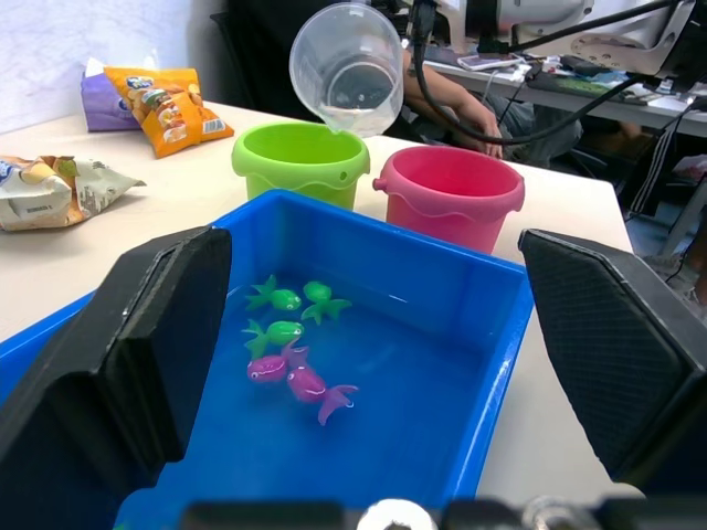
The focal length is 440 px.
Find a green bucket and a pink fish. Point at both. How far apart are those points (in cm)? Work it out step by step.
Green bucket: pixel (320, 166), depth ≈ 33.1 cm
Pink fish: pixel (307, 387), depth ≈ 24.5 cm
Offset in the image plane ≈ 14.4 cm
Depth offset = 33.1 − 24.5 = 8.6 cm
Total distance = √(offset in the image plane² + depth offset²) = √(14.4² + 8.6²) = 16.8 cm
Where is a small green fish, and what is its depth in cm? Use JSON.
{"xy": [281, 334], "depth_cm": 28.0}
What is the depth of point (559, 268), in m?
0.08
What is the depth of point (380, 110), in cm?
35.9
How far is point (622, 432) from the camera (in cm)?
6.5
